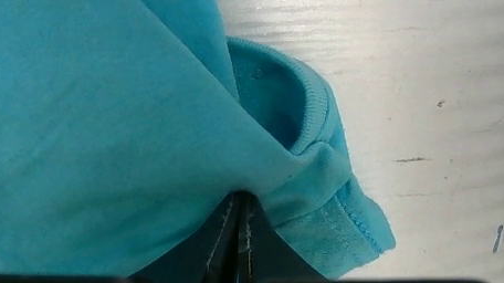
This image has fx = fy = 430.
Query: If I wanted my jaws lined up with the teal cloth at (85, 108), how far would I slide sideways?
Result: To line the gripper up with the teal cloth, it needs to move 0.044 metres left.
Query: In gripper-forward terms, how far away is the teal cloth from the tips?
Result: The along-axis distance from the fingertips to the teal cloth works out to 0.008 metres.
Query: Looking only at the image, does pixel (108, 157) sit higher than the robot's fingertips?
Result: Yes.
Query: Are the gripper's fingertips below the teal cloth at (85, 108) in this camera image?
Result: Yes.
